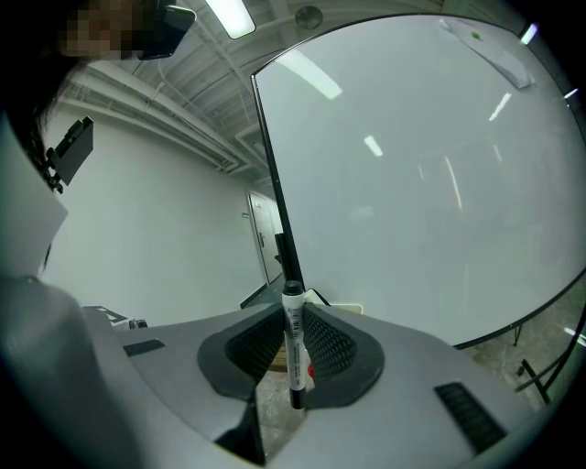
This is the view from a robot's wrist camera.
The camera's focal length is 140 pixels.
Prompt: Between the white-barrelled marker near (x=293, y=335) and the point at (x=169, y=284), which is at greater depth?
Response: The point at (x=169, y=284) is further away.

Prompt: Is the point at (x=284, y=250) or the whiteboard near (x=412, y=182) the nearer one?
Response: The whiteboard near (x=412, y=182) is closest.

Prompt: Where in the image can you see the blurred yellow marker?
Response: I don't see a blurred yellow marker.

